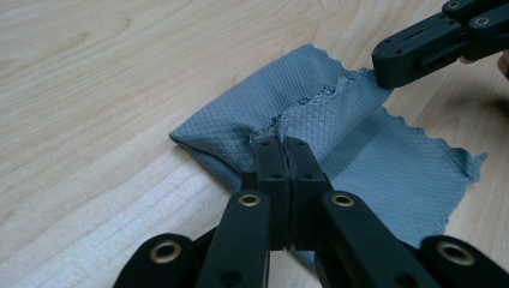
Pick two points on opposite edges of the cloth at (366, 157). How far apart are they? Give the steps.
True size ≈ 14.2 cm
Edge pixels: (220, 97), (461, 196)
Apparent size = √((461 - 220)² + (196 - 97)²) = 261 px
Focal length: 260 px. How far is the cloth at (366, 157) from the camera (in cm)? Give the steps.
Distance from the camera = focal length × true size / apparent size = 260 × 14.2 / 261 = 14.1 cm
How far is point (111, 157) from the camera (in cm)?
13.0
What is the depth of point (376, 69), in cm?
13.1
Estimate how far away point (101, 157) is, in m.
0.129
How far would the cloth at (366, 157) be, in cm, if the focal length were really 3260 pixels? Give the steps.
Distance from the camera = focal length × true size / apparent size = 3260 × 14.2 / 261 = 177.4 cm
